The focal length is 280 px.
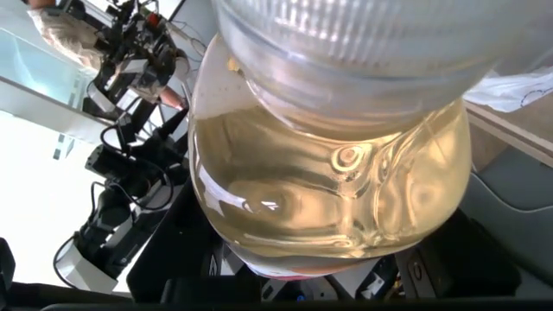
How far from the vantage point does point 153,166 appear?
0.500 m

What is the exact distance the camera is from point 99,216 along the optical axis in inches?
18.94

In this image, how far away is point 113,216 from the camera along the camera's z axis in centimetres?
48.6

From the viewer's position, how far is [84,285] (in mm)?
481

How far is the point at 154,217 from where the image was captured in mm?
514

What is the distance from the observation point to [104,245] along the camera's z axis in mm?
502

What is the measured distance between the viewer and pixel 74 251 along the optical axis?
488mm

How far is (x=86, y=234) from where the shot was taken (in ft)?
1.610

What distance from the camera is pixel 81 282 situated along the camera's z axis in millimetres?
480
